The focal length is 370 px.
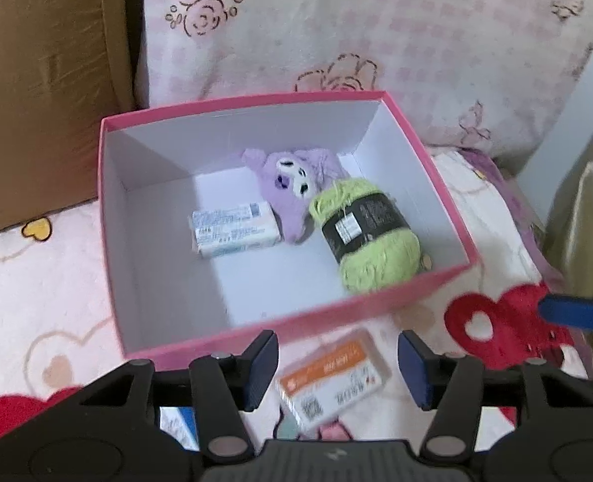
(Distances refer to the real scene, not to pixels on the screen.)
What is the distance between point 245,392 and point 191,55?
0.938 ft

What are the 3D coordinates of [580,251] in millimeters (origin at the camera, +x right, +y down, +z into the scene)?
(552, 17, 573)

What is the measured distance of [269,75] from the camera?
0.328 m

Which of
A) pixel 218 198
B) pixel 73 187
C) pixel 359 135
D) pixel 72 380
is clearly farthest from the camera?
pixel 359 135

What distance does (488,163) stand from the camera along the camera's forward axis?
487 millimetres

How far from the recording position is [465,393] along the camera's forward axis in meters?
0.075

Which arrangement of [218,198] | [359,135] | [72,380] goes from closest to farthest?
[72,380]
[218,198]
[359,135]

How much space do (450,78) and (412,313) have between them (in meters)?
0.276

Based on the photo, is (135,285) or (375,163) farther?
(375,163)

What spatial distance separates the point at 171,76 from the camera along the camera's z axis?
0.302 metres

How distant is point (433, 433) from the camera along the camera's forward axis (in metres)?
0.060

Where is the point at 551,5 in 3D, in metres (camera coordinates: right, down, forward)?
(0.300, -0.296, 0.304)

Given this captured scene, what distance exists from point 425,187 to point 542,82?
0.939 ft

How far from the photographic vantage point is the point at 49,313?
0.974 feet

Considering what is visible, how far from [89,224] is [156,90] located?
15.0cm

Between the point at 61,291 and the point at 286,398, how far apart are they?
0.775 ft

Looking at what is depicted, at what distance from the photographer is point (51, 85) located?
0.767 feet

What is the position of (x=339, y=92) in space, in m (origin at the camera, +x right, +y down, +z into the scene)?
(0.040, -0.146, 0.346)

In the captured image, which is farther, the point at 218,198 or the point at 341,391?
the point at 218,198

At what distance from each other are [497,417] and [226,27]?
45.8cm

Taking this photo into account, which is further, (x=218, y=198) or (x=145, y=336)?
(x=218, y=198)

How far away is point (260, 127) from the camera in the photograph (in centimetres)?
35.6

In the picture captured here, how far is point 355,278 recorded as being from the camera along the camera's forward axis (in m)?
0.327
